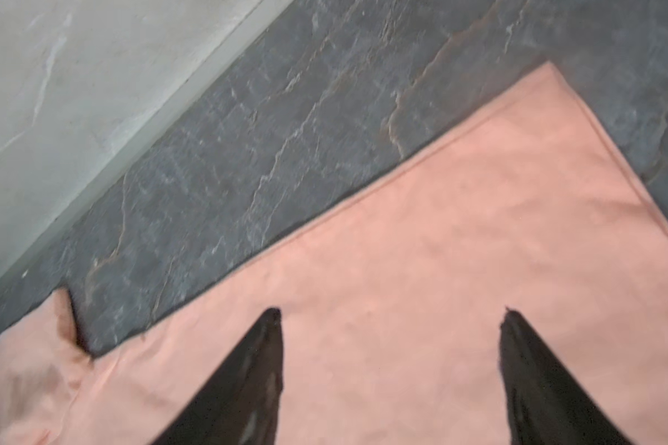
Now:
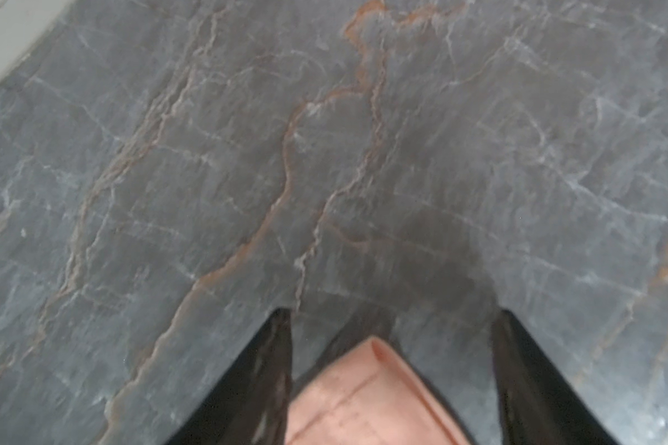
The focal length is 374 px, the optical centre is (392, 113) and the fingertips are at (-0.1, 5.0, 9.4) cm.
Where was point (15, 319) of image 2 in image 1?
[356, 54]
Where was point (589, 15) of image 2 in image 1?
out of view
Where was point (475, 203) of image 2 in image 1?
out of view
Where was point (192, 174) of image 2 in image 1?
out of view
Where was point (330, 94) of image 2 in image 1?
out of view
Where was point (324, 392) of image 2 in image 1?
[518, 90]
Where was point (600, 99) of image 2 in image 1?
out of view
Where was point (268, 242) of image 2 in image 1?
[492, 18]
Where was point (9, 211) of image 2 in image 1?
[357, 3]
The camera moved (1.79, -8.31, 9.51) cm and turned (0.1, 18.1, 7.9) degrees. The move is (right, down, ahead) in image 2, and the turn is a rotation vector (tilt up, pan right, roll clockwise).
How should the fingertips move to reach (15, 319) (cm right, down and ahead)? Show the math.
In image 1: (356, 54)
Lens distortion: small
Corrected for the turn = (356, 54) rotated by (-0.1, -18.1, -7.9) degrees = (220, 64)
Parallax in y = 64 - 319 = -255 px
Pixels from centre = 64 - 113 = -49 px
Depth = (focal length * move down - pixels from centre * move ahead) / parallax = (374 * (-8.31) - (-49) * 9.51) / (-255) = (-3107.94 - (-465.99)) / (-255) = -2641.95 / (-255) = 10.4 cm
Right of the camera: about -10.5 cm
Down from the camera: about 5.4 cm
From the fingertips = (right, down, depth) - fingertips = (-10.5, 5.4, 10.4) - (-0.1, 5.0, 9.4) = (-10.4, 0.4, 1.0) cm
Between the fingers? no
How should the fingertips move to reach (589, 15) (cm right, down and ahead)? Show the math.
In image 1: out of view, so can't triangulate
Depth by eye: about 10.1 cm
Right of the camera: about 5.4 cm
Down from the camera: about -2.5 cm
From the fingertips = (right, down, depth) - fingertips = (5.4, -2.5, 10.1) - (-0.1, 5.0, 9.4) = (5.5, -7.5, 0.7) cm
Between the fingers? no
